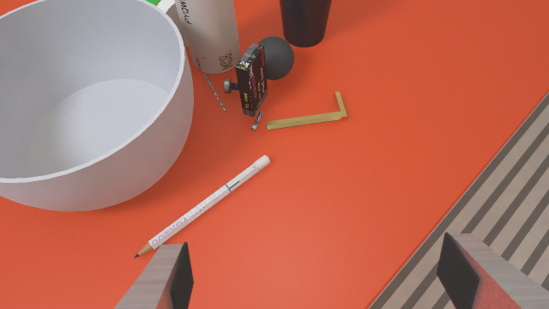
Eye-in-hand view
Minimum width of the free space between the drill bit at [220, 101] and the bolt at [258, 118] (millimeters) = 32
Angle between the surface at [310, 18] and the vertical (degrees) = 5
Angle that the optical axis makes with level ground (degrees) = 59
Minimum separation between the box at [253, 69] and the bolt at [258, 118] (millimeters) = 3
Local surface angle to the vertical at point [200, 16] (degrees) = 0
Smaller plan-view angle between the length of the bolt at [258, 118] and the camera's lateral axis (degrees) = 70
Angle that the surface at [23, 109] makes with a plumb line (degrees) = 22
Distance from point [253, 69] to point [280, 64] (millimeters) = 47
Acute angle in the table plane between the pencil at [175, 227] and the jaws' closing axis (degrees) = 38
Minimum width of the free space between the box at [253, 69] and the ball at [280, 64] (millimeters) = 8
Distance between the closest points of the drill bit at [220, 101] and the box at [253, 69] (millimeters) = 17
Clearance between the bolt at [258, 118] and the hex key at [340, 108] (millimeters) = 6
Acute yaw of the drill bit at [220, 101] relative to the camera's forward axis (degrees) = 25
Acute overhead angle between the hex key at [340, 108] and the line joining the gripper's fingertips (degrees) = 6
